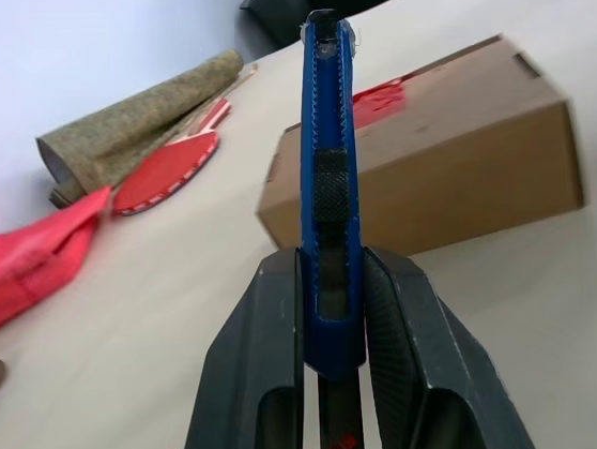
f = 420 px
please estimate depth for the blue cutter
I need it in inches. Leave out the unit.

4.0

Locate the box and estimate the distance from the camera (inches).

(431,163), 7.5 in

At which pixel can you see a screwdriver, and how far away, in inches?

Not visible

